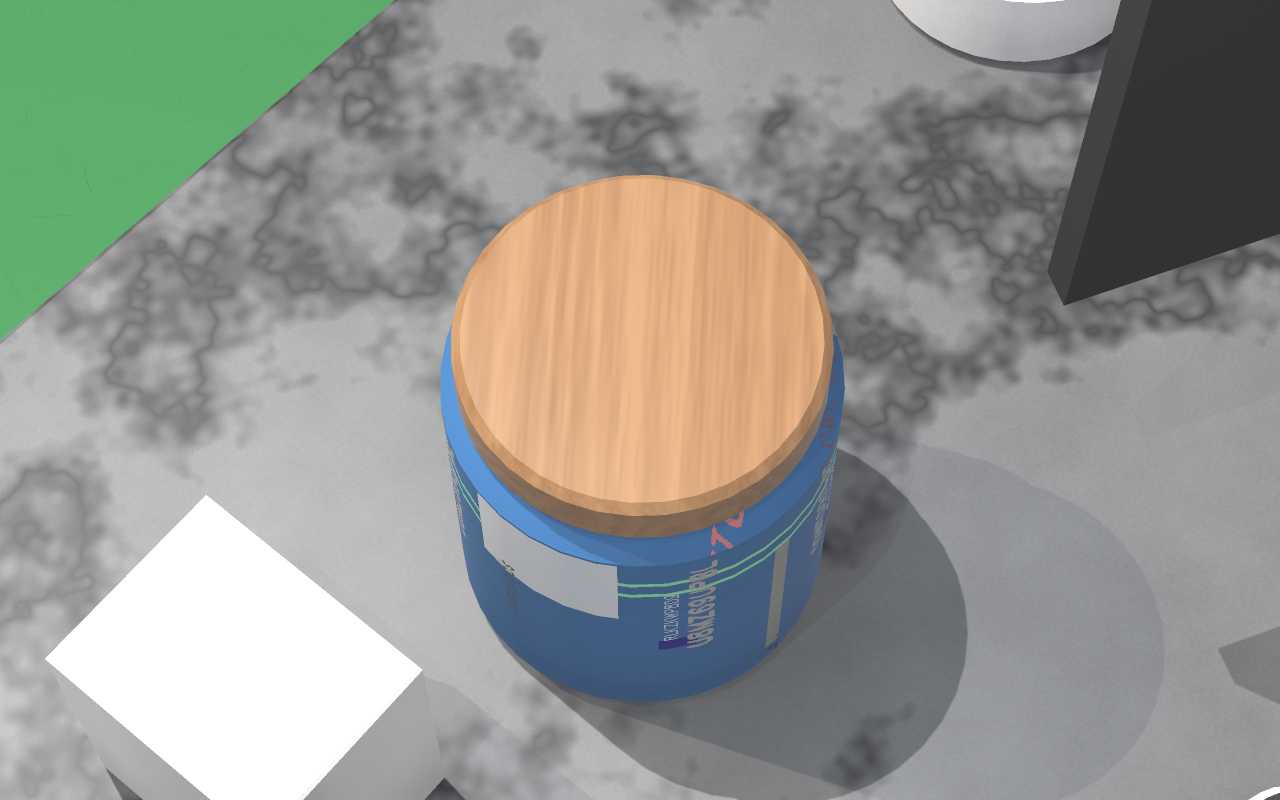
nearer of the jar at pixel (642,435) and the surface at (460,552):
the jar at pixel (642,435)
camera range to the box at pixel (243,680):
573 mm
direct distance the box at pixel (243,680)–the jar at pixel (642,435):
98 mm
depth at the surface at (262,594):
581 mm
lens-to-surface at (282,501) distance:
669 mm
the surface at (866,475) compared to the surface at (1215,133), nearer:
the surface at (1215,133)
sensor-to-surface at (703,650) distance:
617 mm
